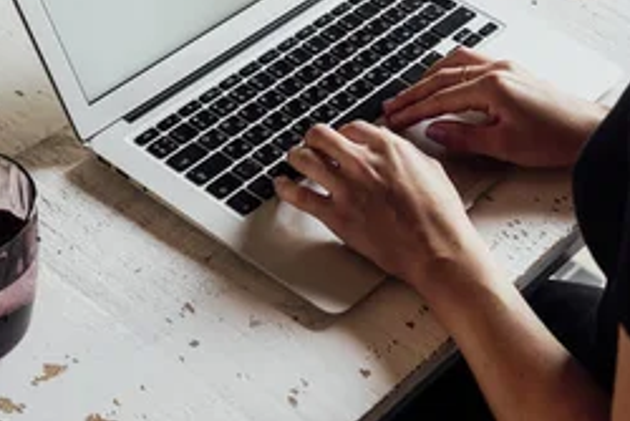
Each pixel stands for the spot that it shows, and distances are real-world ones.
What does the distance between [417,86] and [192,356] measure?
29 centimetres

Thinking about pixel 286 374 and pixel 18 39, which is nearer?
pixel 286 374

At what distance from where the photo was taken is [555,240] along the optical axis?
1075 mm

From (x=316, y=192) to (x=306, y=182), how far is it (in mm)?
29

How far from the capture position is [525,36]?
1232 mm

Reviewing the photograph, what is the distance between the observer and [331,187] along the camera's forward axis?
105 centimetres

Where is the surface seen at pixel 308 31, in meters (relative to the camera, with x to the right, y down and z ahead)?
(-0.01, -0.14, 1.22)

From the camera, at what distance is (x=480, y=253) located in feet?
3.32

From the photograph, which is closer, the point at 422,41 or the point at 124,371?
the point at 124,371

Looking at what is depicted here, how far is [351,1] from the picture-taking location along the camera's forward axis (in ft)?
4.10

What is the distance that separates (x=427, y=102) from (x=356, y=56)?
0.10m

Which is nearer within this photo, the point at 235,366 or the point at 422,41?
the point at 235,366

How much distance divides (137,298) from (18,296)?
0.08m

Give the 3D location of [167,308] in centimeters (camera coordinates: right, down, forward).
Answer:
(-10, 6, 102)

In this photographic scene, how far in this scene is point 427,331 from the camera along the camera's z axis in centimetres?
101

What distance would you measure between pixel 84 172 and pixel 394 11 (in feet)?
0.98

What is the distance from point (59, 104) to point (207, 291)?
231mm

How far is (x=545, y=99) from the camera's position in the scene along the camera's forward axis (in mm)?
1105

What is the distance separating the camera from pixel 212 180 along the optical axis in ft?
3.57

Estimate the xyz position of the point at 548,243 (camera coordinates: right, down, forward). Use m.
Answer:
(0.17, 0.02, 1.07)

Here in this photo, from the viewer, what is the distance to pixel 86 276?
1.04 meters
